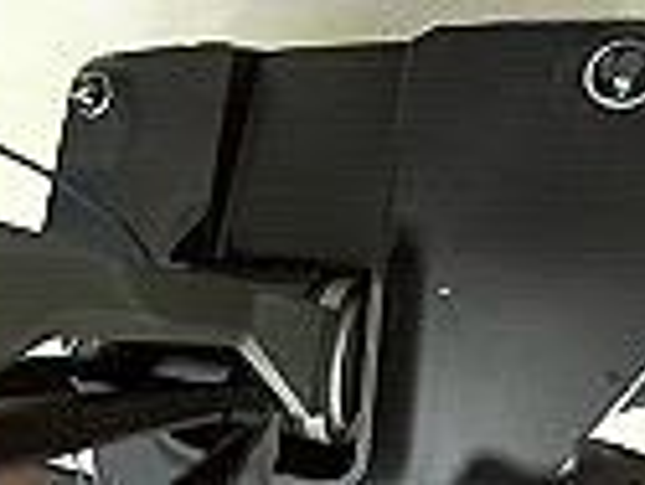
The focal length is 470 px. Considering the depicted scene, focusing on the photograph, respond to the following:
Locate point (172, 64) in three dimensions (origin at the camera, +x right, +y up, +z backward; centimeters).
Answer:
(-16.3, 19.6, -52.5)

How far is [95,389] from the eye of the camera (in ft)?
0.802

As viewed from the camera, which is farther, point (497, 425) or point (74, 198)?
point (74, 198)

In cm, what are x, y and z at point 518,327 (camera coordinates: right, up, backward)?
(15.7, -6.8, -36.2)

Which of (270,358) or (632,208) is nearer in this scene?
(270,358)

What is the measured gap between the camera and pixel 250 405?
0.281m

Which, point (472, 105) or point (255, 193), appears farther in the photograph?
point (255, 193)

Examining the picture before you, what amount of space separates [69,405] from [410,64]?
1.178 ft

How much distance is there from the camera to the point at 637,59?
341mm

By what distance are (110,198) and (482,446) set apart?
45.0cm

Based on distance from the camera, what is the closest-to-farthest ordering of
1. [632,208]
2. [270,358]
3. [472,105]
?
[270,358] → [632,208] → [472,105]

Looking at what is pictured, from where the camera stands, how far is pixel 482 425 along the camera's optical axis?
361 mm

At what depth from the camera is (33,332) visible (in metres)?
0.170

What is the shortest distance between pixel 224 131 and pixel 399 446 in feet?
1.138

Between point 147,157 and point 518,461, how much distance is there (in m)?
0.464

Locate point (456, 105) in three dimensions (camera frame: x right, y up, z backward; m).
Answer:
(0.116, 0.118, -0.394)

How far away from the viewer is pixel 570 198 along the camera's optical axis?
361mm

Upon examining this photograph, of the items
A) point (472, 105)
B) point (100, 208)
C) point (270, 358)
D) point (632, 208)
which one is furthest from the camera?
point (100, 208)

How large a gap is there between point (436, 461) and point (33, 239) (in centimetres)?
32.4

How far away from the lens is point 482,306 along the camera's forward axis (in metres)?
0.371

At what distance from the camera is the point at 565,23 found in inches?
14.62

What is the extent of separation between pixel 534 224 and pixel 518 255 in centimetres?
2.8

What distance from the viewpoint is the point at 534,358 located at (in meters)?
0.357
